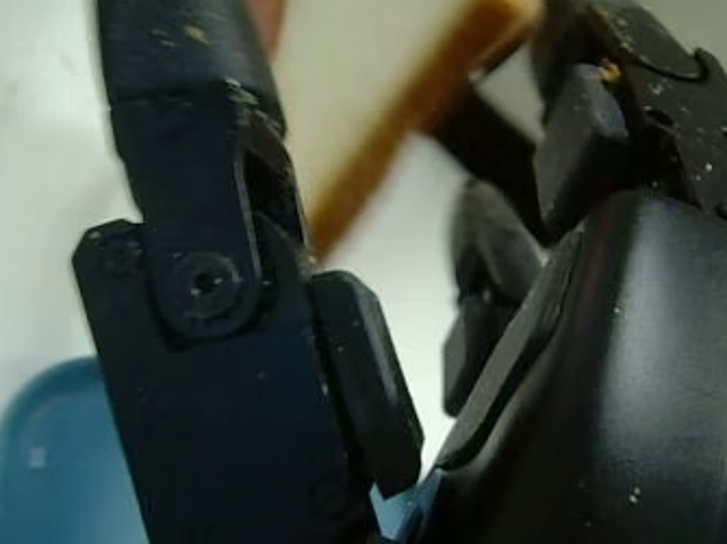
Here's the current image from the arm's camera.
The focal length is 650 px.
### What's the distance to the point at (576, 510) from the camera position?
6 cm

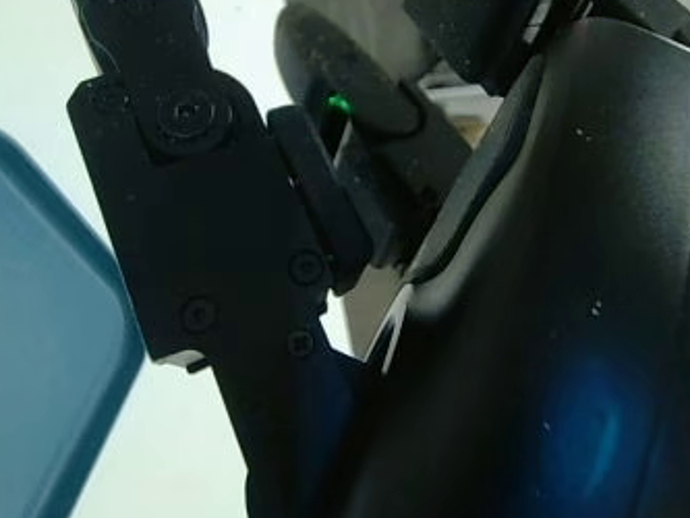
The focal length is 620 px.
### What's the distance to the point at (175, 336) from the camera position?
8 cm

